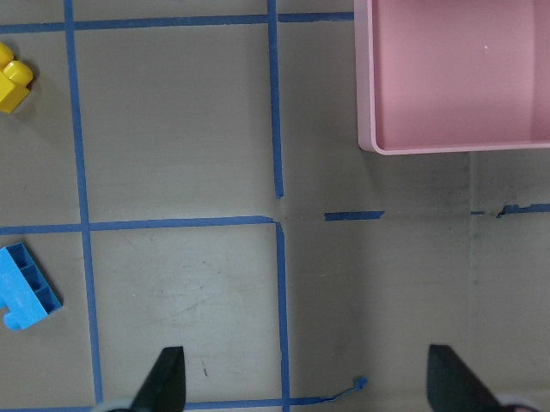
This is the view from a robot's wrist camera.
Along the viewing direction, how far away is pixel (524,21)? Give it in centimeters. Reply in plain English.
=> The range from the camera to pixel (524,21) is 47.0 cm.
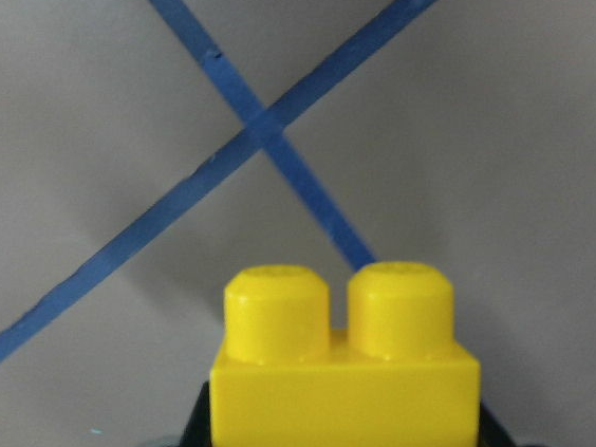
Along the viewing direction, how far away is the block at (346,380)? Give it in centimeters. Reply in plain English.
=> The range from the camera to the block at (346,380) is 11.7 cm.
